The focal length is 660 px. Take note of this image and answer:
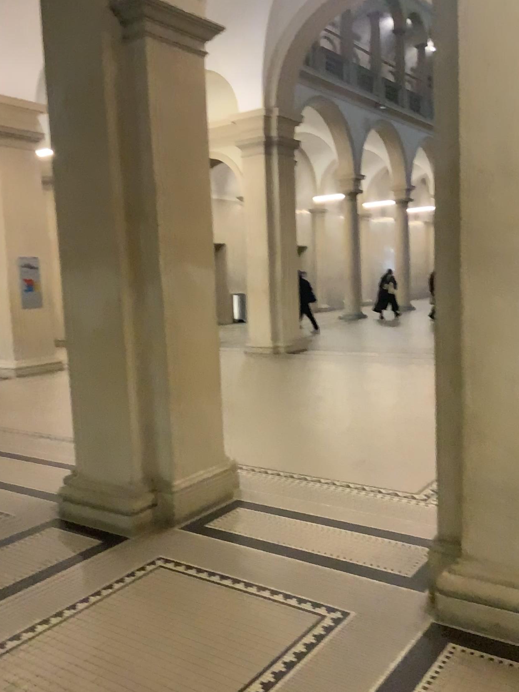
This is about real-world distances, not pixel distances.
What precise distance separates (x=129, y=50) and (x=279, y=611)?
10.7 feet

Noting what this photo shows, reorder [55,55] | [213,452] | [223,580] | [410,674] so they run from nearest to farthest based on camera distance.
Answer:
[410,674]
[223,580]
[55,55]
[213,452]

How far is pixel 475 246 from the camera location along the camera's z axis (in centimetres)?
286

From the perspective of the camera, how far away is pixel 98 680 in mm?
2613

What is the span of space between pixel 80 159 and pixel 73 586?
8.36 feet

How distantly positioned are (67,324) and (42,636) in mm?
2082

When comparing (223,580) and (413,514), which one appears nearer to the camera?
(223,580)

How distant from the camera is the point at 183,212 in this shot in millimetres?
4212

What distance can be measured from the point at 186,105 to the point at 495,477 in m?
2.84

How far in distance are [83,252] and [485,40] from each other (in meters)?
2.66

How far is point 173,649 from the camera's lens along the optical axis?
9.22 ft

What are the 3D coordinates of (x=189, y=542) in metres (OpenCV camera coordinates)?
(-0.42, 1.17, 3.94)

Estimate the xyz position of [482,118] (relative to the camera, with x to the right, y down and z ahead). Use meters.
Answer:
(0.93, -0.94, 2.78)

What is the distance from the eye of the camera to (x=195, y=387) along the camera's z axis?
4.44 metres

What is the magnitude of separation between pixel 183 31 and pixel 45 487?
3.22 meters

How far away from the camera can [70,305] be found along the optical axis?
14.5 ft

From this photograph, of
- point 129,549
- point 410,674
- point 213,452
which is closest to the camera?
point 410,674

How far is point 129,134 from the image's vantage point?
4.04m

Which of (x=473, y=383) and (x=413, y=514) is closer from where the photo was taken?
(x=473, y=383)

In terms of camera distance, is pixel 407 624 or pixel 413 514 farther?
pixel 413 514

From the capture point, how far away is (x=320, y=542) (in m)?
3.89

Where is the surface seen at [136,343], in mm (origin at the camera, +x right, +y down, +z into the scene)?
(-776, -17, 4173)

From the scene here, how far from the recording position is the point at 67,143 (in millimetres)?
4177
